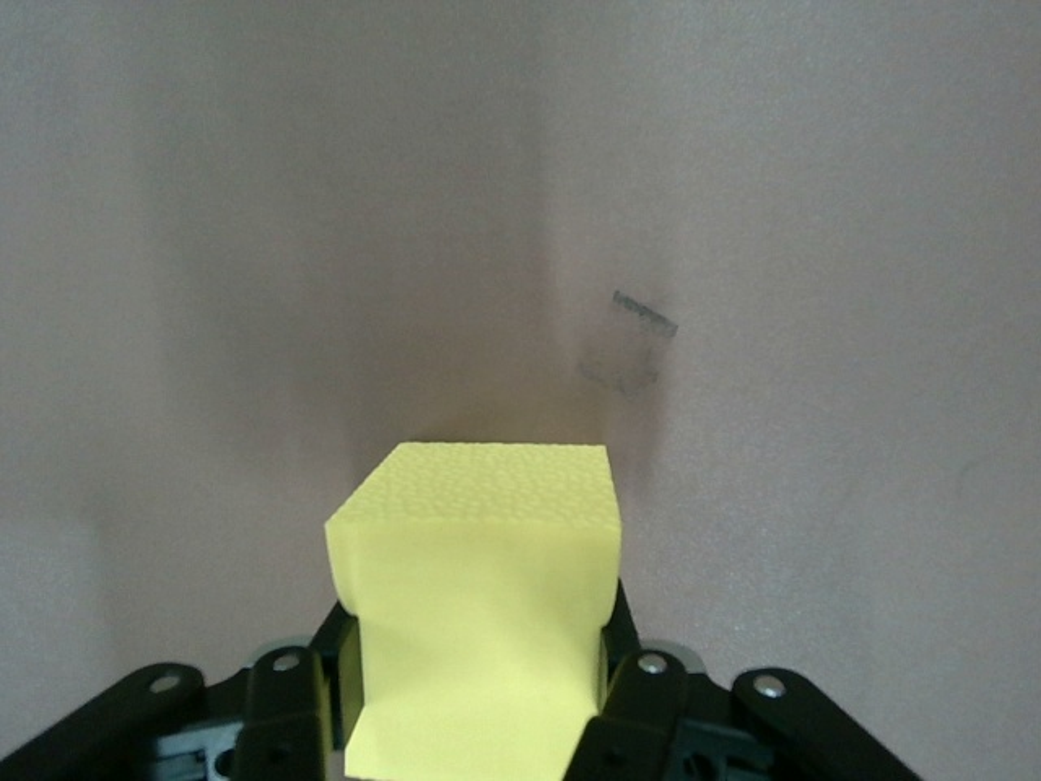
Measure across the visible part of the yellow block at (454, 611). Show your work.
Real size ~ 5.6 cm
Endpoints: (348, 611), (610, 611)
Size in the image = 610 - 348 = 262 px
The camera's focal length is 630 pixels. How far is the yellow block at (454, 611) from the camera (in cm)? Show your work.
Distance from the camera = focal length * real size / size in the image = 630 * 5.6 / 262 = 13.5 cm
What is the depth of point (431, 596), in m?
0.13
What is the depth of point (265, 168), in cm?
17.6
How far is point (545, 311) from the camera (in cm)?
17.5
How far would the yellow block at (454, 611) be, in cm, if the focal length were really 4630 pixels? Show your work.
Distance from the camera = focal length * real size / size in the image = 4630 * 5.6 / 262 = 99.0 cm
